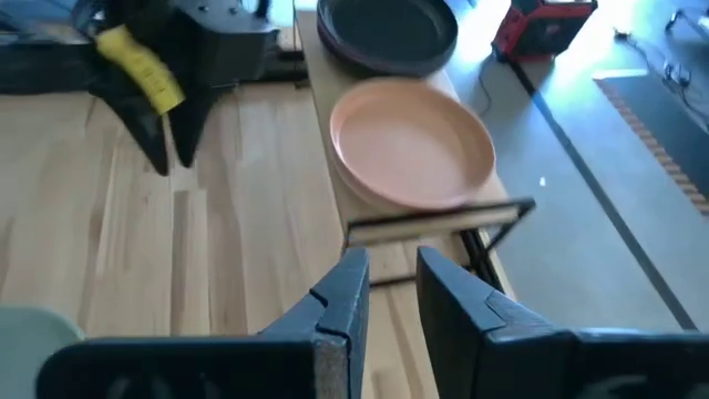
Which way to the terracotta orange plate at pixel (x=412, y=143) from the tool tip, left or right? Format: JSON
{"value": "right"}
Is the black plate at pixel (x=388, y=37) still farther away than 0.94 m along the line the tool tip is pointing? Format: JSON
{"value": false}
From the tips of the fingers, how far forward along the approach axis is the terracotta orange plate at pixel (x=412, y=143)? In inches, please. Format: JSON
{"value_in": 13.4}
